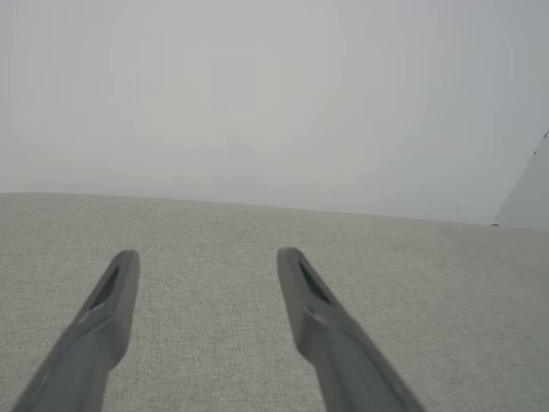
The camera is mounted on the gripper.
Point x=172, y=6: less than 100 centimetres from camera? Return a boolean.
true
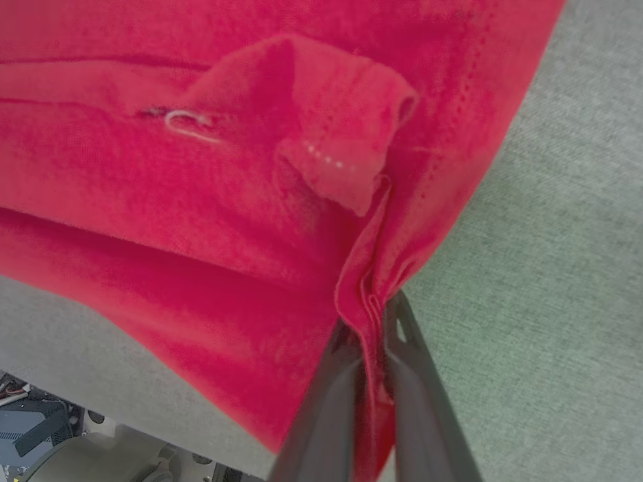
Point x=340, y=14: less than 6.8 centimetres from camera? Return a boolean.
false
